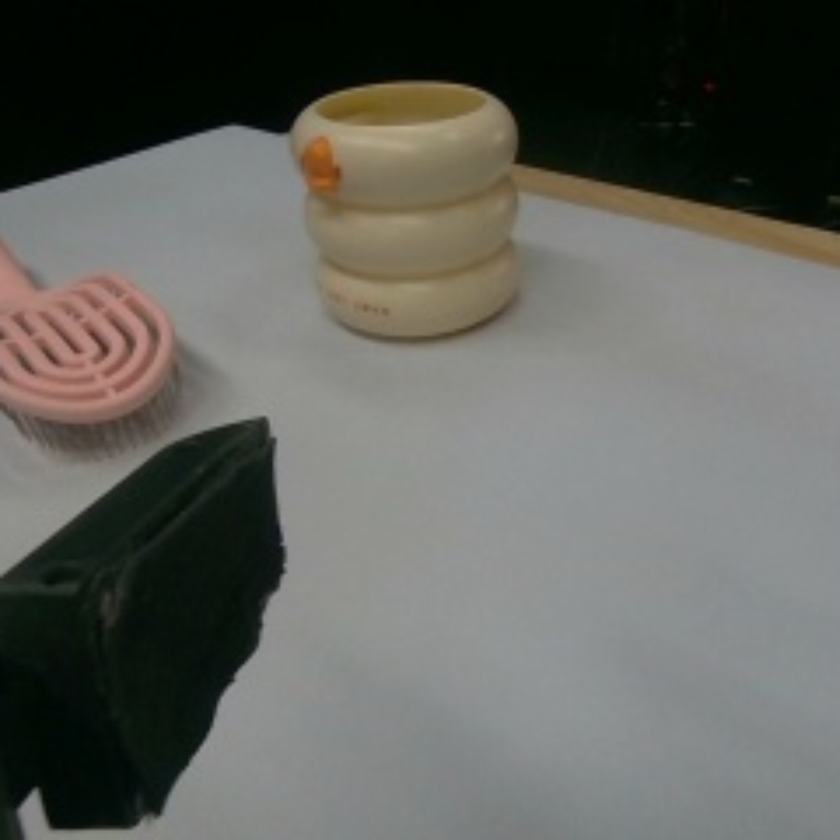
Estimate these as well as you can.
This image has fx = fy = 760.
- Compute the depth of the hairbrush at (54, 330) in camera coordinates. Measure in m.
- 0.316 m
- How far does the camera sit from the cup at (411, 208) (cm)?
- 32.3 cm
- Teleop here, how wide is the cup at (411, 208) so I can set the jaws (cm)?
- 9.4 cm
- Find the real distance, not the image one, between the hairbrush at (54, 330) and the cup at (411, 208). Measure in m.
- 0.158 m
